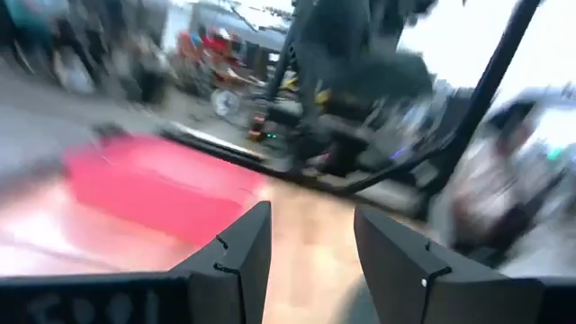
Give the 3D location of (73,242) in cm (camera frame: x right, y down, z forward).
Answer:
(-20.8, 7.5, 27.7)

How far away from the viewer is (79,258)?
26.4 centimetres

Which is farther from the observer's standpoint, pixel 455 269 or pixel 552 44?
pixel 552 44

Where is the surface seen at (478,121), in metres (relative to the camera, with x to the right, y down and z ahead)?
(0.454, -0.106, 0.698)

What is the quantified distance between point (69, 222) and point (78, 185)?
6.3 centimetres

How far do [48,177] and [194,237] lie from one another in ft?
0.627

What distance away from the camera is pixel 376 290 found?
86mm

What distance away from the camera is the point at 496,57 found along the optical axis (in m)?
0.646

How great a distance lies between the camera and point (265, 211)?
0.094 metres

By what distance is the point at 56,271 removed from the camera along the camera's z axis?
24.6 centimetres

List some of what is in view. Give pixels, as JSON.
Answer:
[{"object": "pink tray", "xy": [154, 184]}]

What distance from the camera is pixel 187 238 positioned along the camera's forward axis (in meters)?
0.341

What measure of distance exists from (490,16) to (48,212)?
85.3 cm

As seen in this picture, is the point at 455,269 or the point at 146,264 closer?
the point at 455,269

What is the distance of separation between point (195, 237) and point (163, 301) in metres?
0.332

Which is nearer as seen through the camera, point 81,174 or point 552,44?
point 81,174

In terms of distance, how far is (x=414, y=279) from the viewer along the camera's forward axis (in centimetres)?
6.6

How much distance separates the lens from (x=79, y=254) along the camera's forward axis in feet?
0.879
